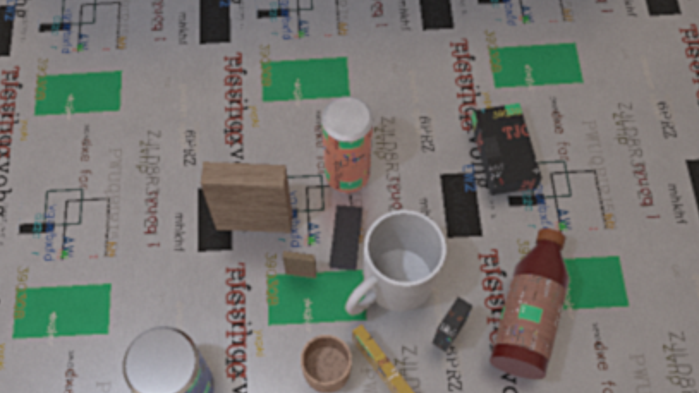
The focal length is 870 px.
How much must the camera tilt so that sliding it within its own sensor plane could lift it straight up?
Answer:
65°
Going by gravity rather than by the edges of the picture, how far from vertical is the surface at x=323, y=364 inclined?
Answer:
90°
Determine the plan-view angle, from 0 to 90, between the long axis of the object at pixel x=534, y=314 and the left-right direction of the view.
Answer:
72°
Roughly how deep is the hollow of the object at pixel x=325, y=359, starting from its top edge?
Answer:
3.7 cm
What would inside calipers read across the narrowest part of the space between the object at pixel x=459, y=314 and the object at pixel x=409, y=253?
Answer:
2.8 cm
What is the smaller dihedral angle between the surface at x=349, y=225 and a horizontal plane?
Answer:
0°
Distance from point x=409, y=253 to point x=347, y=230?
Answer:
7.3 cm
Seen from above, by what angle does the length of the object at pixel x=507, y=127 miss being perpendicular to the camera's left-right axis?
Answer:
11°
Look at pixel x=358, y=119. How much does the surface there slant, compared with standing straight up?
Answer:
89°
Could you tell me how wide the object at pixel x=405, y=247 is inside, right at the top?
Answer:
7.5 cm
